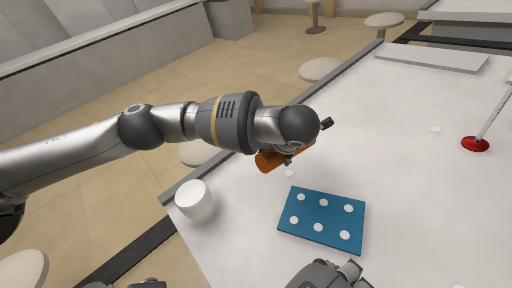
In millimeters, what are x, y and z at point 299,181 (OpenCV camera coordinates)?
(134, 116, 657)

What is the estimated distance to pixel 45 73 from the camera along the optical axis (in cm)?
309.8

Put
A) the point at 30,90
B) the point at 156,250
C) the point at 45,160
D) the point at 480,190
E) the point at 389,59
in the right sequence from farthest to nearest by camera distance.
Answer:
the point at 30,90
the point at 156,250
the point at 389,59
the point at 480,190
the point at 45,160

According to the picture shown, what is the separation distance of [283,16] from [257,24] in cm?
61.5

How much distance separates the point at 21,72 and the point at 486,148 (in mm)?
4652

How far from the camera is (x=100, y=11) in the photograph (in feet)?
13.989

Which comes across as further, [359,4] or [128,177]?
[359,4]

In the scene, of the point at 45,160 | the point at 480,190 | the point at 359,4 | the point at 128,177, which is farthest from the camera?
the point at 359,4

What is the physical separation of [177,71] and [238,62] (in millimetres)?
1131

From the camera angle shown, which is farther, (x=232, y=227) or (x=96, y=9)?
(x=96, y=9)

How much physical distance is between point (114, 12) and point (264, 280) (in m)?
6.190

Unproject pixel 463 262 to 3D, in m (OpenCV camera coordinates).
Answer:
(0.423, 0.242, 0.434)

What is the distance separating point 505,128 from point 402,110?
0.869 feet

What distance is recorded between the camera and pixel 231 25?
404.2 centimetres

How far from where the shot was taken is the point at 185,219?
0.646 meters

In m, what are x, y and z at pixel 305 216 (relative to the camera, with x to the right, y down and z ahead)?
(0.131, 0.191, 0.562)

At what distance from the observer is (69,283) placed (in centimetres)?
138.6

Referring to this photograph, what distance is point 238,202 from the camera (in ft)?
2.129

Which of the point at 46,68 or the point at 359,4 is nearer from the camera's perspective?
the point at 46,68

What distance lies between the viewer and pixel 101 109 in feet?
10.672

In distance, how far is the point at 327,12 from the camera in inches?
157.76

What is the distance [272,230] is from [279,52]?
3.287m

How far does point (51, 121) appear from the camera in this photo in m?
3.329
